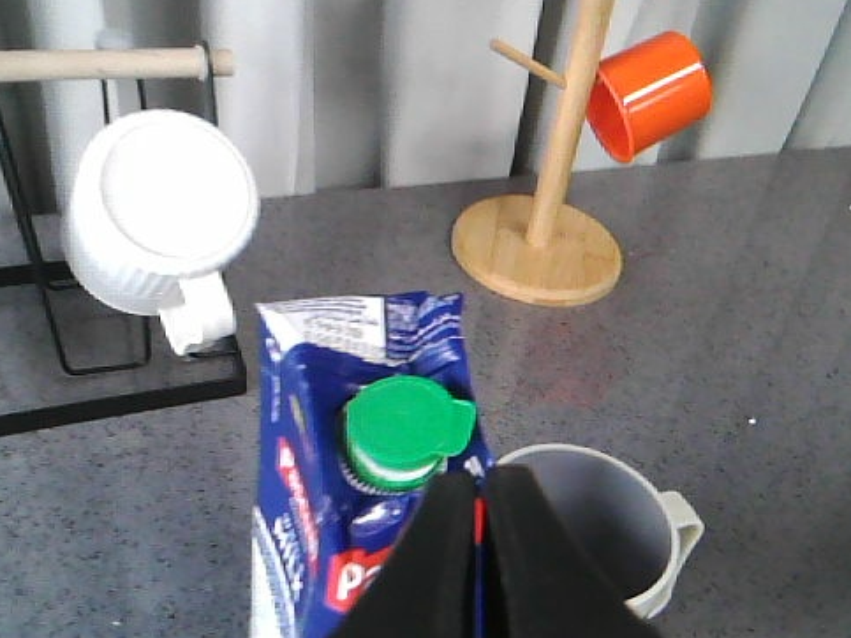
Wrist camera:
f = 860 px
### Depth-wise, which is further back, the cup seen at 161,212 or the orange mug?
The orange mug

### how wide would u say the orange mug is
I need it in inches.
Around 3.4 inches

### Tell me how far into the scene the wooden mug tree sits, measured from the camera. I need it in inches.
Around 25.4 inches

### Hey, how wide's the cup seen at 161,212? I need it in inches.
Around 3.2 inches

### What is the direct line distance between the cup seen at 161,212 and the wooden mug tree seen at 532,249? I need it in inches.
Around 12.5 inches

